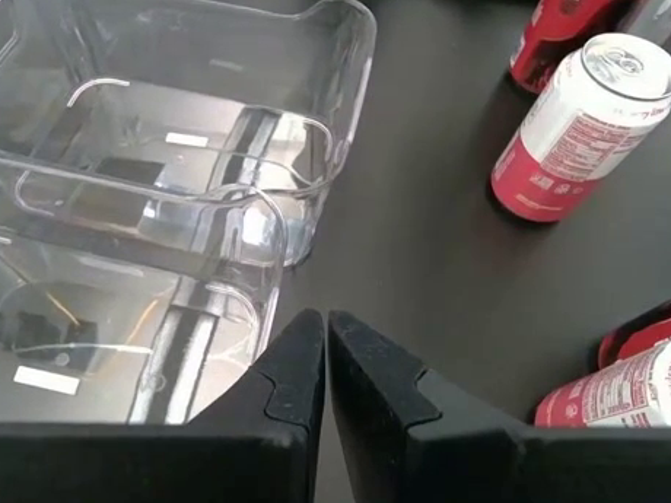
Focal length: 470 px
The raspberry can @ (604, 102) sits 0.25 meters from the gripper's fingertips.
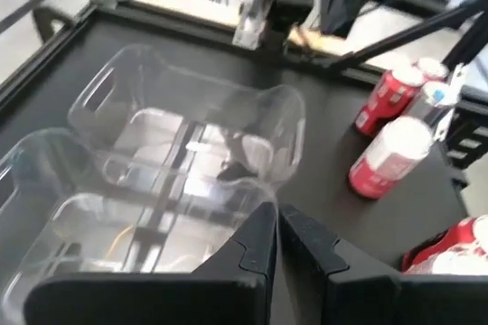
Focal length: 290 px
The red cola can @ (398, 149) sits 0.32 meters from the gripper's fingertips.
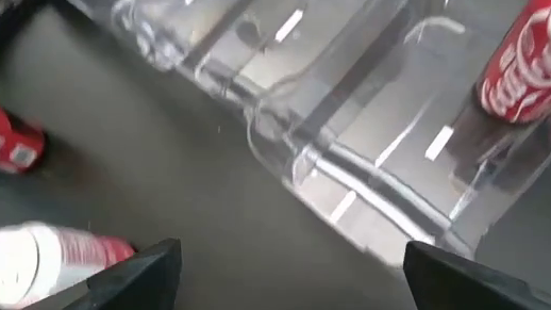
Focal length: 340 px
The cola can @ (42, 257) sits 0.23 meters from the gripper's fingertips.
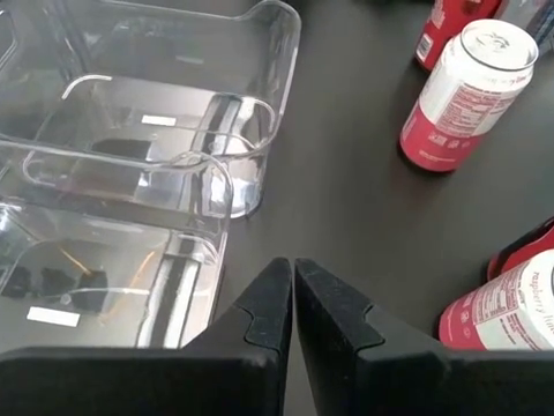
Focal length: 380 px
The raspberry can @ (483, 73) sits 0.25 meters from the gripper's fingertips.
